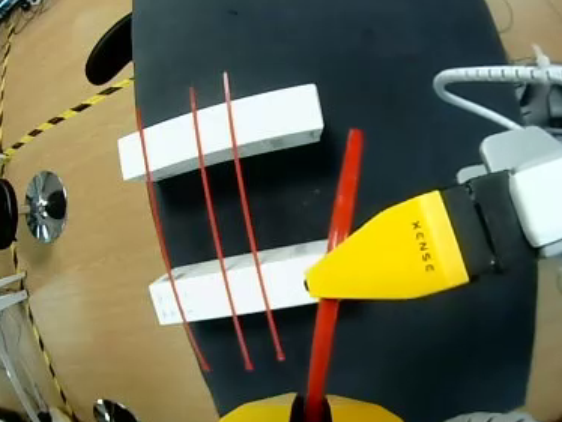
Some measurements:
Looking through the camera, pixel (191, 24) is about 50.3 centimeters away.
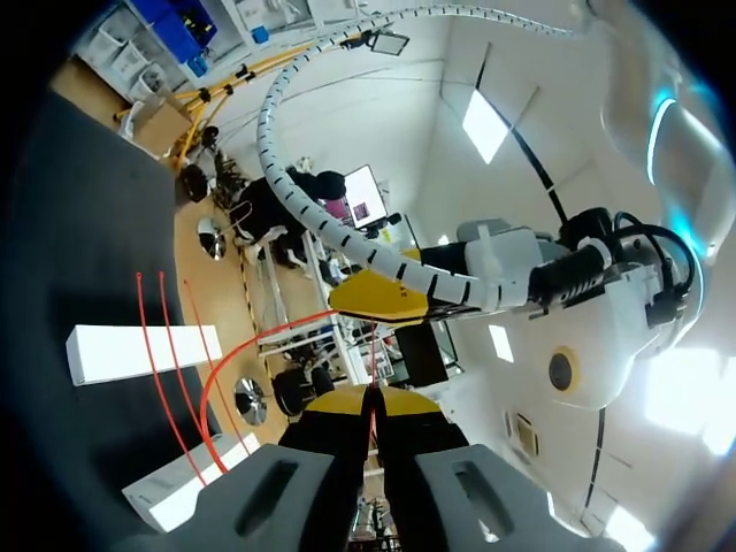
Looking through the camera, pixel (507, 221) is about 221.8 centimeters away.
